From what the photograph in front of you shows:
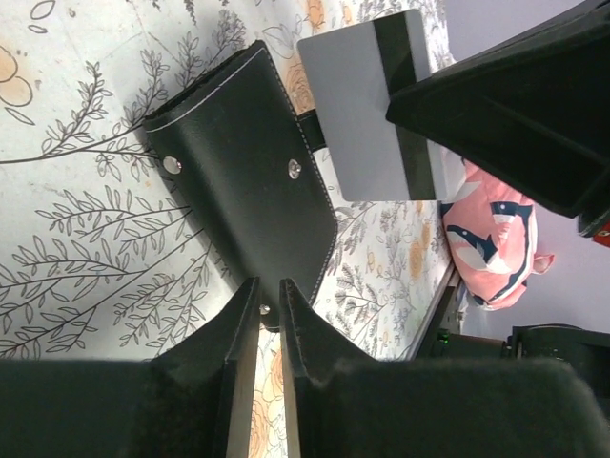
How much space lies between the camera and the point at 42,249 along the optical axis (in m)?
0.107

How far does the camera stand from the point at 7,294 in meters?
0.099

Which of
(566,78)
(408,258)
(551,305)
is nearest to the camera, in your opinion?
(566,78)

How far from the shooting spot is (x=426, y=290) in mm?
424

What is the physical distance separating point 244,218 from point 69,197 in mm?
62

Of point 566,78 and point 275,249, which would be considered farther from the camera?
point 275,249

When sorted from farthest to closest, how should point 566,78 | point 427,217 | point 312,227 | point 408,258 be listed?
point 427,217
point 408,258
point 312,227
point 566,78

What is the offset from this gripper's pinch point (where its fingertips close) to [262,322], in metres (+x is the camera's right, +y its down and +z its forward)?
(-0.006, 0.021, 0.032)

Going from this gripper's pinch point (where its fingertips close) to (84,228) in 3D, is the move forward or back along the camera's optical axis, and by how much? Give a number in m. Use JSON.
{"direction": "back", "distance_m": 0.031}

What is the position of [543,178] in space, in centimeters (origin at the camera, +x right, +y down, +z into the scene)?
(8.8, -1.9, 15.7)

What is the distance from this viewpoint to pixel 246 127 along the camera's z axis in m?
0.157

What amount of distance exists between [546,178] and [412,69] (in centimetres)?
6.6

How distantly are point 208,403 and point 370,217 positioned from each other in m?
0.252

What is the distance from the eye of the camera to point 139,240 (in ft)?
0.439

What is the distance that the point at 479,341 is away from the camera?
40.2 centimetres

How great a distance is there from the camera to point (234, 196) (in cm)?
15.1

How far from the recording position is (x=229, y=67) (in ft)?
0.490

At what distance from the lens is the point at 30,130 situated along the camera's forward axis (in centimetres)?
10.5

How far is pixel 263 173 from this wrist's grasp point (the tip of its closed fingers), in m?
0.046

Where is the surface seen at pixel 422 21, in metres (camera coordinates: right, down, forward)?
(0.044, -0.078, 0.157)

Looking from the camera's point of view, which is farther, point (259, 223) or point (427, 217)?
point (427, 217)

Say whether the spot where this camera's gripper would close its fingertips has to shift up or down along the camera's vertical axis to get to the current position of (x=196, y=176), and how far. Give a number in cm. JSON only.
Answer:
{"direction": "up", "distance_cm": 3.8}

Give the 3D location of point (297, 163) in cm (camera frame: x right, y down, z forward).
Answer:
(-0.4, -3.0, 18.7)

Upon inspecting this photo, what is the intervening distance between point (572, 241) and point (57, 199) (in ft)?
2.160

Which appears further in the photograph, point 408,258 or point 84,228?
point 408,258

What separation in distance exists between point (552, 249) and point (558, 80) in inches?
21.77

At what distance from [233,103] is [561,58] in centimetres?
11.0
